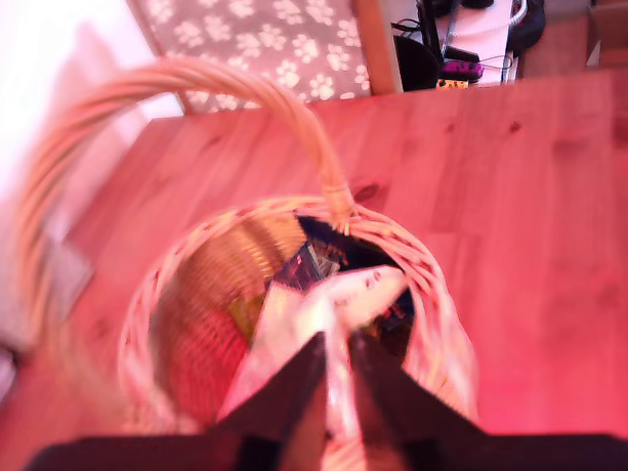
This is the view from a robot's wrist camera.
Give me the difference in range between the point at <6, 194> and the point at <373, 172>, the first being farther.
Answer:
2.8in
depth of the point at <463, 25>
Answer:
42.4in
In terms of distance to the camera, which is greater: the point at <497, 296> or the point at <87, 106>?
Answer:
the point at <497, 296>
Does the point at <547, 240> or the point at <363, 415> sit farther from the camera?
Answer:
the point at <547, 240>
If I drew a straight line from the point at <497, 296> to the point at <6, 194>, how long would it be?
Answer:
21.1in
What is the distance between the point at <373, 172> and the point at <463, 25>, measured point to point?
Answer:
31.1in
